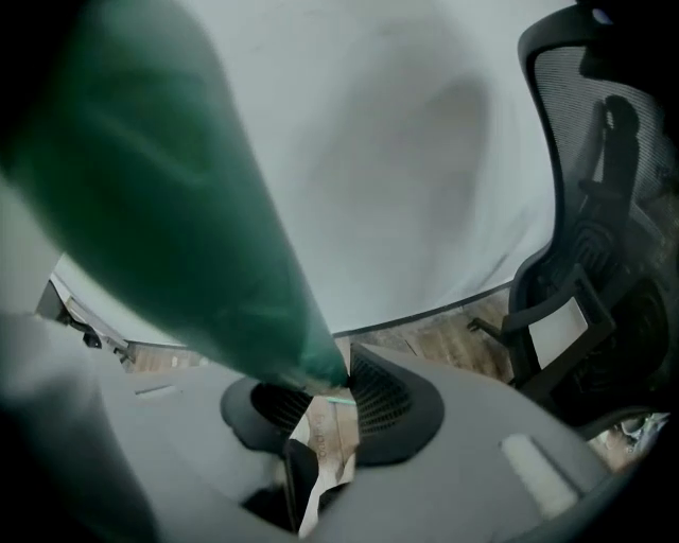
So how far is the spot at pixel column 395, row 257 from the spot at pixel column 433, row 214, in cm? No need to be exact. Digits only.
12
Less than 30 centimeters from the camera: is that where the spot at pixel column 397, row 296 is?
nope
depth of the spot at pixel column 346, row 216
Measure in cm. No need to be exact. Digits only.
27
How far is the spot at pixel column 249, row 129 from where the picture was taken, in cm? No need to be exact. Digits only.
17
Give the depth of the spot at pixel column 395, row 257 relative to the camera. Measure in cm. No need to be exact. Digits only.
34
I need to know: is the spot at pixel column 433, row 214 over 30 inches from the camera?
nope
